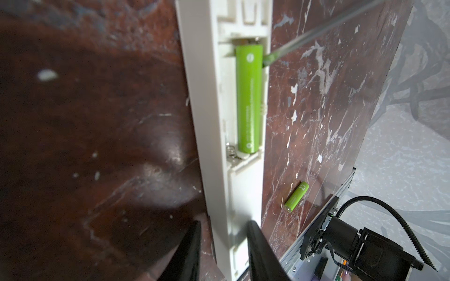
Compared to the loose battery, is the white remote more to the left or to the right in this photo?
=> left
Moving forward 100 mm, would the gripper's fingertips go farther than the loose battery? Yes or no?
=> yes
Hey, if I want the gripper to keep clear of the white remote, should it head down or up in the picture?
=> down
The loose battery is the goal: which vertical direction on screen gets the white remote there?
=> down
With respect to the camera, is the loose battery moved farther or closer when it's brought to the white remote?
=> closer
